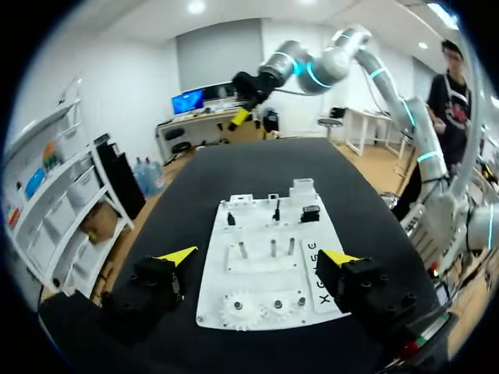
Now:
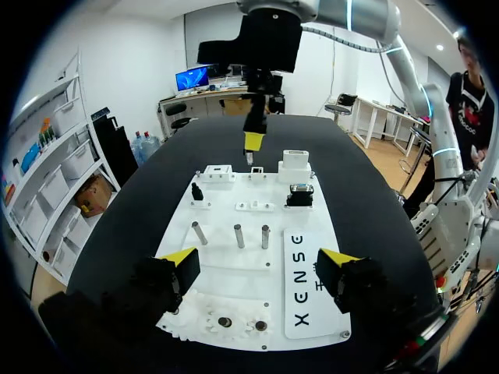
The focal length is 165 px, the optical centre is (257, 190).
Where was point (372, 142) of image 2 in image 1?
[365, 149]
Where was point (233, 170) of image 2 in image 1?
[253, 197]
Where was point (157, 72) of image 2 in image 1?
[153, 97]
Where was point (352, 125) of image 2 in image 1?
[344, 135]
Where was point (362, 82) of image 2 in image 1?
[351, 92]
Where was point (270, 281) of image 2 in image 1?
[298, 276]
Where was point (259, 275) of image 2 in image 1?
[290, 273]
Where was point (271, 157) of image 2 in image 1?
[281, 182]
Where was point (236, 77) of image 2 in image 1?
[230, 98]
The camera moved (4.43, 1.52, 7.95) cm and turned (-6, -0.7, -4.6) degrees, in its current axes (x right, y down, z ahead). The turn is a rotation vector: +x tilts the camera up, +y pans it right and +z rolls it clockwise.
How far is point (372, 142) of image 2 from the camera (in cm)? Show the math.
Same point in image 1: (365, 149)
Lens distortion: too large to triangulate
Depth by eye ≈ 232.3 cm
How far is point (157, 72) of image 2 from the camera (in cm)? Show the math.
Same point in image 1: (153, 97)
Lens distortion: too large to triangulate
Depth by eye ≈ 175.9 cm
